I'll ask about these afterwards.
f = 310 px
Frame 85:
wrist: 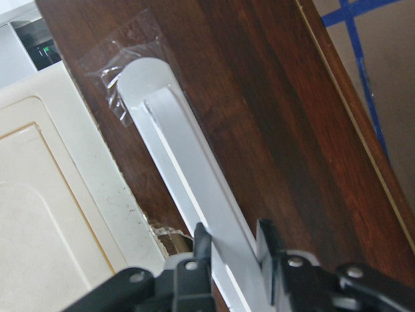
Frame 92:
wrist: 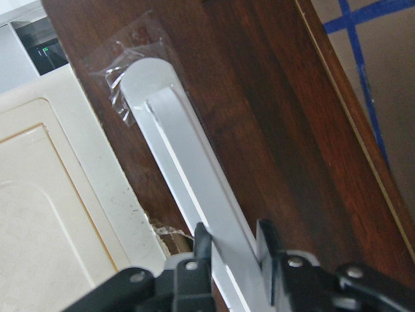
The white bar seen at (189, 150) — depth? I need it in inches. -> 5.8 in
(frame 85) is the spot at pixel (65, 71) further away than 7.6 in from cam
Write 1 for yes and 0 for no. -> 1
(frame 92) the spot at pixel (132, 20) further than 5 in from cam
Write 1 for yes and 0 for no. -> 1
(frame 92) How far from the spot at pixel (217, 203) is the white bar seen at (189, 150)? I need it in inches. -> 1.1 in
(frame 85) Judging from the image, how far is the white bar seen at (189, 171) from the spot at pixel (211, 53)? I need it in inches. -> 5.6 in
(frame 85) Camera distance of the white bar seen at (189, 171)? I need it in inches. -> 5.7 in
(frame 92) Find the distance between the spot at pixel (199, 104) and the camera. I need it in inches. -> 10.2 in
